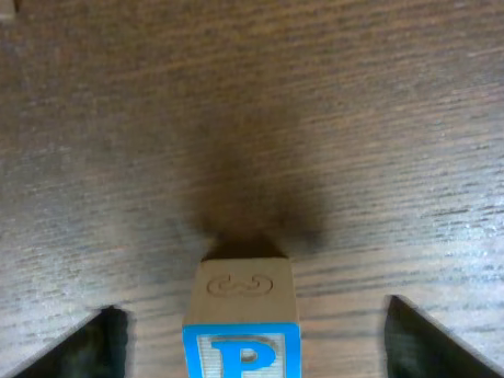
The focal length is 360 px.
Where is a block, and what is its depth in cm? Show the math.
Pixel: (241, 334)
Edges: (183, 325), (298, 325)
Size in the image = 298 − 183 = 115 px
True size ≈ 2.9 cm
Distance from the camera = focal length × true size ÷ size in the image = 360 × 2.9 ÷ 115 = 9.1 cm
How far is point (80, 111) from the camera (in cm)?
10.2
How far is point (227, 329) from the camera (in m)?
0.09
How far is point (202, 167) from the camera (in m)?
0.11
